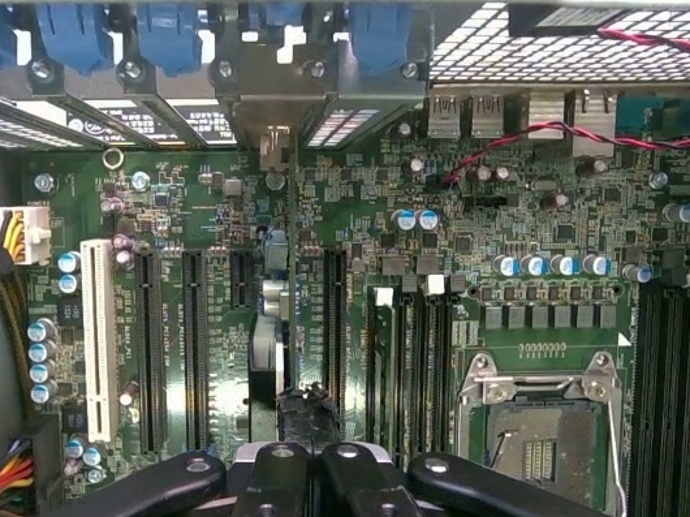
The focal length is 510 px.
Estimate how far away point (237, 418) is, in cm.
23.1
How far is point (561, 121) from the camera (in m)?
0.196
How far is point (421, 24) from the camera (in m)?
0.112
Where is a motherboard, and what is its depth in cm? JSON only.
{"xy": [457, 302], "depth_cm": 22.2}
